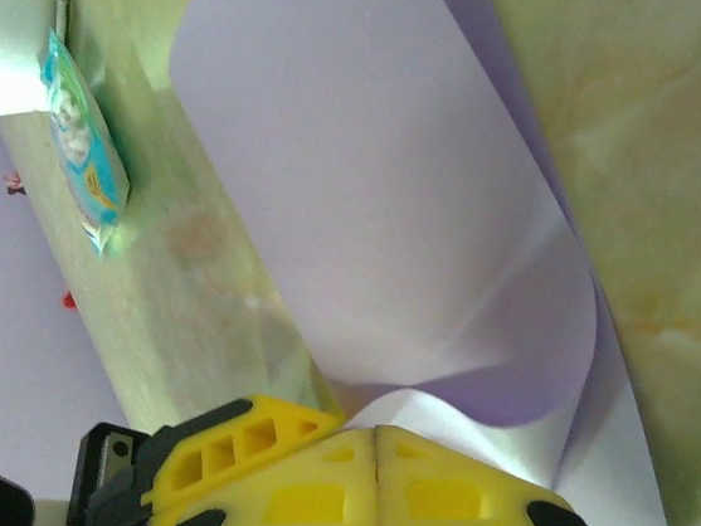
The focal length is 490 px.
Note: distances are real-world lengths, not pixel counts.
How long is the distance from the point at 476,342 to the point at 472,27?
61 millimetres

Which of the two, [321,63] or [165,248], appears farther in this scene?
[165,248]

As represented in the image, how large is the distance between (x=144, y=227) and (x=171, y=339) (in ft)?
0.251

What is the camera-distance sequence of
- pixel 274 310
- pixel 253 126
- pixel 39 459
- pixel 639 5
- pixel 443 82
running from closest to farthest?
pixel 639 5 → pixel 443 82 → pixel 253 126 → pixel 274 310 → pixel 39 459

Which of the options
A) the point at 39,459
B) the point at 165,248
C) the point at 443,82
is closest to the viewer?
the point at 443,82

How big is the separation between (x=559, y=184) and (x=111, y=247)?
0.330 m

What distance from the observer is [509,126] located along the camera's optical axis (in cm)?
7.9

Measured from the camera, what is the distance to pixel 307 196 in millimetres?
132

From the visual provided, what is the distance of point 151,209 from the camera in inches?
9.45

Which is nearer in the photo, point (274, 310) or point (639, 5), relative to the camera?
point (639, 5)

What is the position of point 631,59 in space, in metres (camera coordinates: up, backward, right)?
(0.026, -0.062, 0.036)

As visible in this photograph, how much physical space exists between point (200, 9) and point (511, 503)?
14.3 centimetres

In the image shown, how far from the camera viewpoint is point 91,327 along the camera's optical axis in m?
0.582

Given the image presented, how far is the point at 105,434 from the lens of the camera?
18.5 centimetres

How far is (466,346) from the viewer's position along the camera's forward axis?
0.105 metres

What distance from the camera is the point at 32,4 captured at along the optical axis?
0.210 m

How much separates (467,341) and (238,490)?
5.6 centimetres

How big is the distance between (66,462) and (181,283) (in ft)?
1.898

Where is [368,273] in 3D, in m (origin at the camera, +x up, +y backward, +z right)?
(-0.003, -0.124, 0.004)

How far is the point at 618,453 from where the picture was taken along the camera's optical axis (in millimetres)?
84

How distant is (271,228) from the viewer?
0.154 m

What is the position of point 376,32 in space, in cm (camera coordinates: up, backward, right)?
(4.4, -9.3, 0.5)
